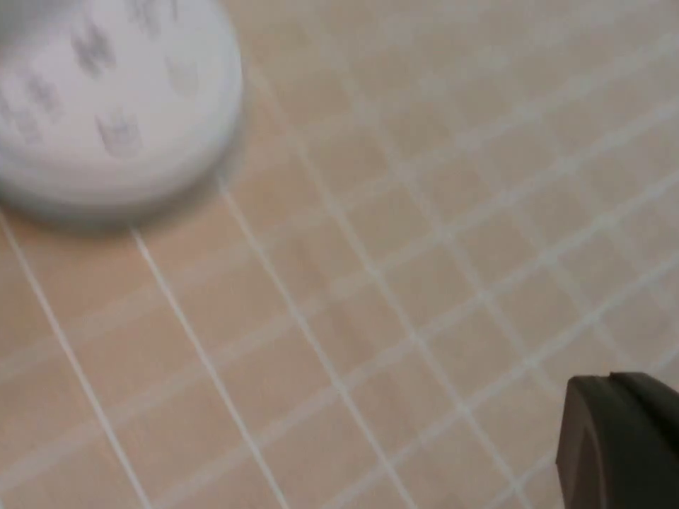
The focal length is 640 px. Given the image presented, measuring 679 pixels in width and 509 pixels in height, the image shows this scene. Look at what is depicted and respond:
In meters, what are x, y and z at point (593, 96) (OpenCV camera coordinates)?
(0.171, -0.106, 0.425)

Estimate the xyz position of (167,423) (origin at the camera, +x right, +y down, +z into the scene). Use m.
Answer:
(-0.077, 0.075, 0.289)

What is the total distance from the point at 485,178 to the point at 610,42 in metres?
0.16

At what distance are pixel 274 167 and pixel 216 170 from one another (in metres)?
0.04

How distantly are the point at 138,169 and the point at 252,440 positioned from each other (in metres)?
0.13

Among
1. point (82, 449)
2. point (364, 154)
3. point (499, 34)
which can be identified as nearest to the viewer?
point (82, 449)

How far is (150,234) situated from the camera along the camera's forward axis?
0.32 metres

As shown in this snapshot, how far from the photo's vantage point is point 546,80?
0.42 meters

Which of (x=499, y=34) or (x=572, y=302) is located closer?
(x=572, y=302)

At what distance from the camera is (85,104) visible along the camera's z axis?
0.990ft

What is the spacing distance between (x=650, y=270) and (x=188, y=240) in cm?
27.1

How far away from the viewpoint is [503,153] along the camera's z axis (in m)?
0.39

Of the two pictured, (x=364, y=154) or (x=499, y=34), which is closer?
(x=364, y=154)

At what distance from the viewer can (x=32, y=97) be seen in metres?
0.30

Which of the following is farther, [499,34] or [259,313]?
[499,34]

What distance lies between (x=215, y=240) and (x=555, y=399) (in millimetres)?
196

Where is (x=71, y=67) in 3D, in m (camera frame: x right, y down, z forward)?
(-0.124, -0.087, 0.305)

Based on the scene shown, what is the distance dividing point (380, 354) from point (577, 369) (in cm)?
11.1

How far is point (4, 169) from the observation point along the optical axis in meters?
0.29

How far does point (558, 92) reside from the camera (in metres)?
0.42

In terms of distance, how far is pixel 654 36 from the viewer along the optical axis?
46.2cm

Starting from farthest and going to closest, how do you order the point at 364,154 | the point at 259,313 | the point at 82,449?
1. the point at 364,154
2. the point at 259,313
3. the point at 82,449

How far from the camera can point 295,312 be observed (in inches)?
12.69
